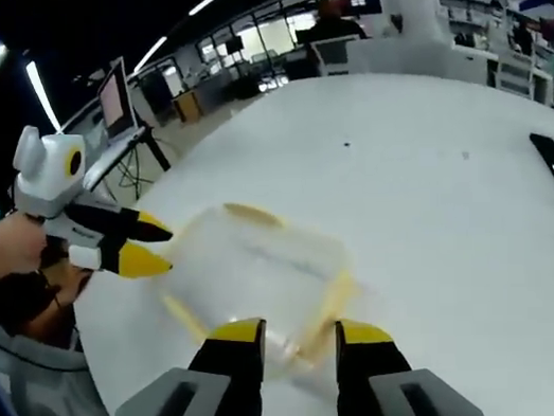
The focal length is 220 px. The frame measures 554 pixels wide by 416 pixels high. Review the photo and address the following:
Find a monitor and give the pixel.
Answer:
(114, 96)

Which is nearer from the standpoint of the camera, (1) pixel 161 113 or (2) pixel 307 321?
(2) pixel 307 321

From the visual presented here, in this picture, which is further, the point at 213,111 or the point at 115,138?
the point at 213,111

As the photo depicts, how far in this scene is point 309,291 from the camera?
8.07 inches

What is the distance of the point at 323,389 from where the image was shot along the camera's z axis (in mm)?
134

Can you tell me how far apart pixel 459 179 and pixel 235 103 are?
15.986ft

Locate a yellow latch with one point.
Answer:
(331, 302)

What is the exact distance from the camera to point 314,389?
0.14 metres

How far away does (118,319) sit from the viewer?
0.26 metres

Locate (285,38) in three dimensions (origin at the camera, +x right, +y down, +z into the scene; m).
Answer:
(0.096, -3.982, 4.158)

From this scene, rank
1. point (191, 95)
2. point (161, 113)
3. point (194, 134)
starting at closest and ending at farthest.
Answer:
point (194, 134), point (191, 95), point (161, 113)

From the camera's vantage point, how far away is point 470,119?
1.059ft

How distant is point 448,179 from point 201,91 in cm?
519.9

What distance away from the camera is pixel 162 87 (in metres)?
4.58

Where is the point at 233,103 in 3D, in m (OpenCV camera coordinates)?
(-0.978, -2.295, 4.480)

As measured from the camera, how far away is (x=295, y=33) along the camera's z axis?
3.87 meters

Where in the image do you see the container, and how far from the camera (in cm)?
(256, 267), 24.9 cm

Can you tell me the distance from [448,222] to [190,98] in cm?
522.9

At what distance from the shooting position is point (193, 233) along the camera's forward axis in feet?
1.11

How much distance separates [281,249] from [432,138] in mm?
324
